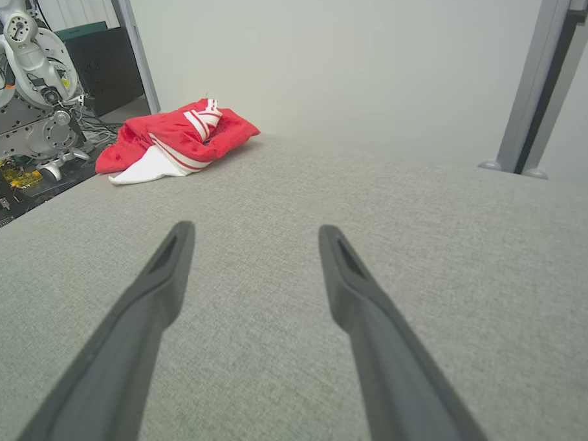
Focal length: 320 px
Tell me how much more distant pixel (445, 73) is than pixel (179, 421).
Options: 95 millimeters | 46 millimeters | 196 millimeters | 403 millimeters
403 millimeters
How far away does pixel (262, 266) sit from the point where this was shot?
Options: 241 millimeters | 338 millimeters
241 millimeters
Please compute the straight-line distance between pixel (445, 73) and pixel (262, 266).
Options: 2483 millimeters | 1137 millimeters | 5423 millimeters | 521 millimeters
521 millimeters
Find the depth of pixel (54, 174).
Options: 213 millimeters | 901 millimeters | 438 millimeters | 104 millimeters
901 millimeters
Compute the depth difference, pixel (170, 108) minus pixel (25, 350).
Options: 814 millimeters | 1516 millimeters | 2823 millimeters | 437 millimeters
814 millimeters
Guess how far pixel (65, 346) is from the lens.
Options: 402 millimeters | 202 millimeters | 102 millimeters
202 millimeters
